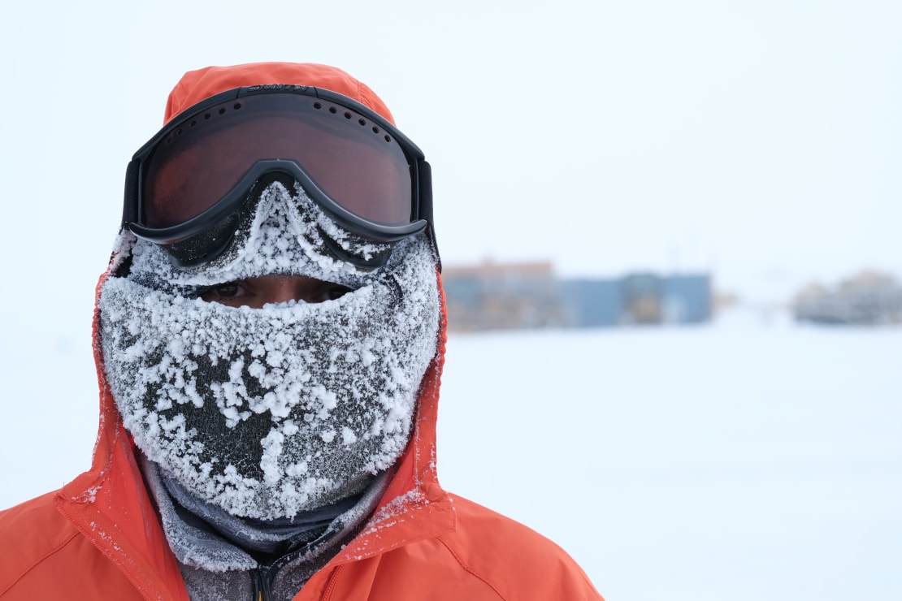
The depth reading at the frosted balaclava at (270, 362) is 51.2 centimetres.
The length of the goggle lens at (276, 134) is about 16.8 centimetres.
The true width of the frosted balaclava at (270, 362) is 19.5 centimetres.
